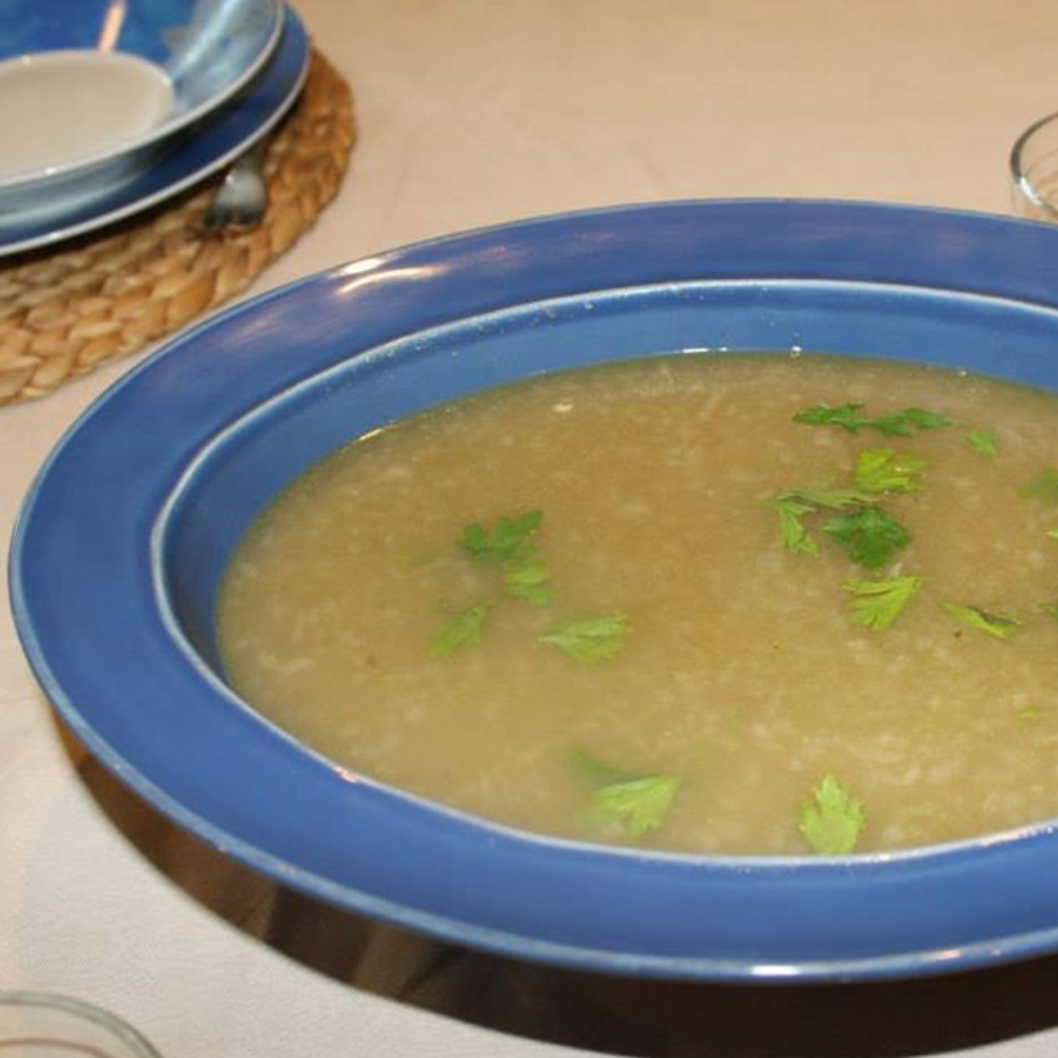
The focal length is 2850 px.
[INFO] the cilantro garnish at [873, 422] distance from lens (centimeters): 76
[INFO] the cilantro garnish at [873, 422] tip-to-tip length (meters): 0.04
